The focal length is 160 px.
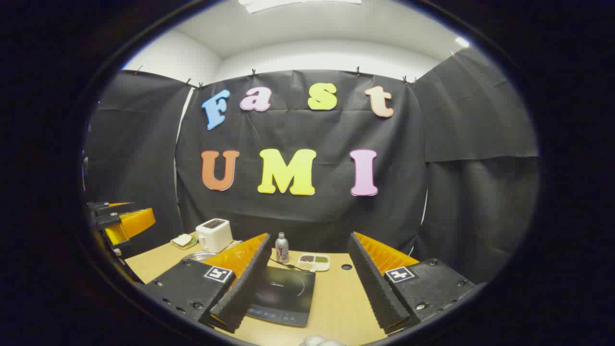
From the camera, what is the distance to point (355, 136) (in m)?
0.910

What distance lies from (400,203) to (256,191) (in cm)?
88.7

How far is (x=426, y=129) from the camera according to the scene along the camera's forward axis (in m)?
0.769

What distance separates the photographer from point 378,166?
841 millimetres

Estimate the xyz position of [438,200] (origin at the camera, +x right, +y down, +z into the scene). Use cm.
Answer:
(72.8, 15.4, 63.2)

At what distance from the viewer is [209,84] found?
1.063 metres

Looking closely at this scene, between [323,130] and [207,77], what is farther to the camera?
[207,77]

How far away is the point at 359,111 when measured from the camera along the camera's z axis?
929 mm

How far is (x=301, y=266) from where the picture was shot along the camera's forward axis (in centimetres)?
61.3

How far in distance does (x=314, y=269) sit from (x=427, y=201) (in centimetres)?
77.7

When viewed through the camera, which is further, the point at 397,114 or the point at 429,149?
the point at 397,114

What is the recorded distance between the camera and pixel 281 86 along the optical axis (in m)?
1.029

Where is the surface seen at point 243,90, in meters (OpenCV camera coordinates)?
(-0.561, -0.837, 1.050)

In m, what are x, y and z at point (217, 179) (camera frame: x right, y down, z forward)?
(-0.635, 0.024, 0.947)

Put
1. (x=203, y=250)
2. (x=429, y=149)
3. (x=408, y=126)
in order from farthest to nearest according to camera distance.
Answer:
1. (x=408, y=126)
2. (x=429, y=149)
3. (x=203, y=250)

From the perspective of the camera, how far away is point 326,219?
0.864 metres

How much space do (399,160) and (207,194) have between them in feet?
4.331

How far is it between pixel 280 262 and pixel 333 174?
2.021ft

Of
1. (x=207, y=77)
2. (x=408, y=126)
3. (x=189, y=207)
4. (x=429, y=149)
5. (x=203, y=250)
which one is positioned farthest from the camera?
(x=207, y=77)

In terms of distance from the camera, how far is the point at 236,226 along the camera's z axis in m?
0.913

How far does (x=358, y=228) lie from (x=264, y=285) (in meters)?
0.628

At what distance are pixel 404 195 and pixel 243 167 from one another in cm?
102.9

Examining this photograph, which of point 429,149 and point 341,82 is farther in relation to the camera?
point 341,82
